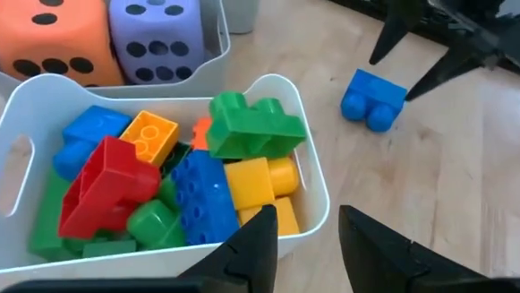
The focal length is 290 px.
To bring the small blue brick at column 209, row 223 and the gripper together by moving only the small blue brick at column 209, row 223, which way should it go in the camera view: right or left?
right
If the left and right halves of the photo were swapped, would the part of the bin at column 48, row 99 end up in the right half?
yes
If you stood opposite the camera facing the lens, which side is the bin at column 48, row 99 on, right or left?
right
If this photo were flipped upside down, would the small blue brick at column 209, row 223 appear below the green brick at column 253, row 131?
no
